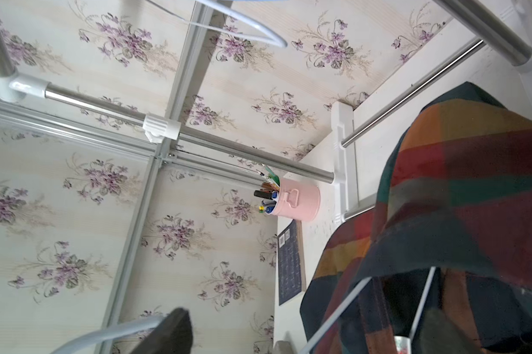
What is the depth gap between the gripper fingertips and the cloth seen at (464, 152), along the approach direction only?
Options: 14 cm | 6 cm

14 cm

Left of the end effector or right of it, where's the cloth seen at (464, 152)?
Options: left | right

right

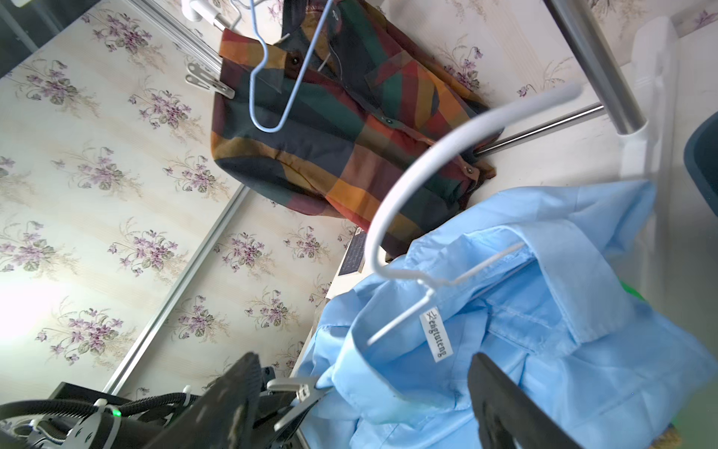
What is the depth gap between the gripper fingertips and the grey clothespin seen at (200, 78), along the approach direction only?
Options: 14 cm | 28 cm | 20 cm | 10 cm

28 cm

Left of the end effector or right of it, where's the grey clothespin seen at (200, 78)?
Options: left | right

left

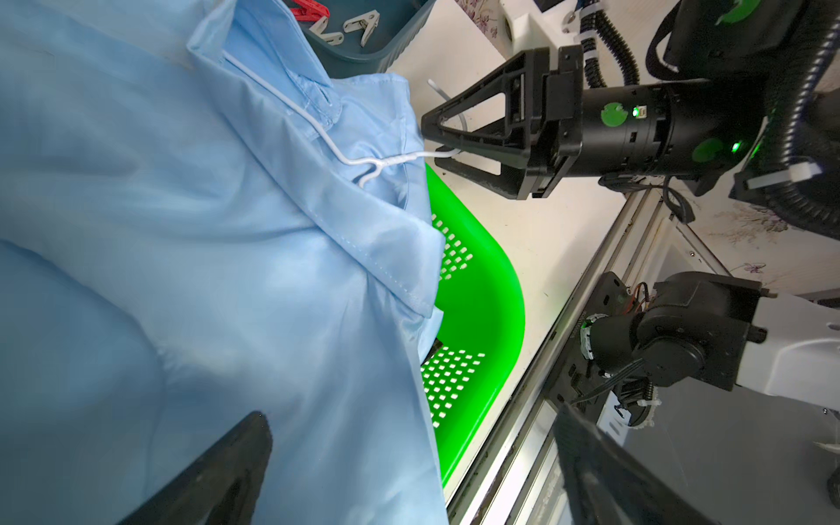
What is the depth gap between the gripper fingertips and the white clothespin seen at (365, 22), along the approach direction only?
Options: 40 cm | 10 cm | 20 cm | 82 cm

40 cm

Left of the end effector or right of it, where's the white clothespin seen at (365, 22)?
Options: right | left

left

